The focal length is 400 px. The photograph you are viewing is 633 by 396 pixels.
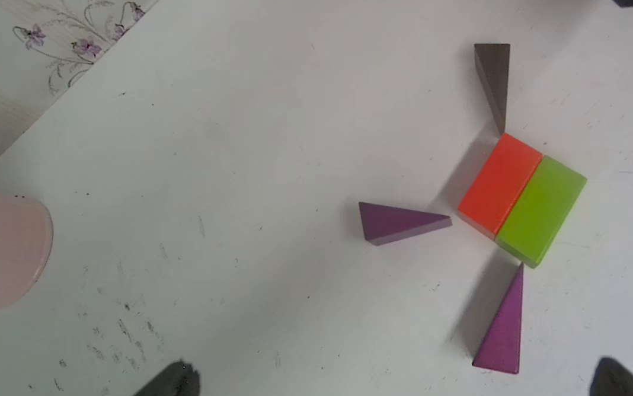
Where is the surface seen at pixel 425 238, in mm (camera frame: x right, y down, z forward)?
(80, 26, 281)

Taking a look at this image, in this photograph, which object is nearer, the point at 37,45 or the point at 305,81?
the point at 305,81

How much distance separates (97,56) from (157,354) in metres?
0.31

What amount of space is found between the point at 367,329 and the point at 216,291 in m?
0.12

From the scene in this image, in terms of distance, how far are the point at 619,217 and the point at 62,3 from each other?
1.698 feet

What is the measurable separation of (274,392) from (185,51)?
29.8 centimetres

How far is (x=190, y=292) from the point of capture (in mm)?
344

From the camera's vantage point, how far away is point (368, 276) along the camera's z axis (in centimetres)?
29.2

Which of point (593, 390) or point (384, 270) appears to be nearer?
point (593, 390)

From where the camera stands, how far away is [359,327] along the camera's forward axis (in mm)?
287

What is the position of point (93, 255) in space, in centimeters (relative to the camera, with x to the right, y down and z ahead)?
(-18.2, 4.2, 38.9)

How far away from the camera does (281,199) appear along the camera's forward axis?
1.094ft

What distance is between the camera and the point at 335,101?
13.20 inches

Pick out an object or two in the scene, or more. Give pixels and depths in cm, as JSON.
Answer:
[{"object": "purple wedge", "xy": [503, 328], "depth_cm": 22.5}]

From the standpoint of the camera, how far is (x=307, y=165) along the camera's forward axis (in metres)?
0.33

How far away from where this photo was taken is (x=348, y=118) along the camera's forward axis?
32.7 cm

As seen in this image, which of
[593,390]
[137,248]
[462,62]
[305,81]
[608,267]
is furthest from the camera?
[137,248]

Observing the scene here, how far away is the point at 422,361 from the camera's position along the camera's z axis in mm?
265
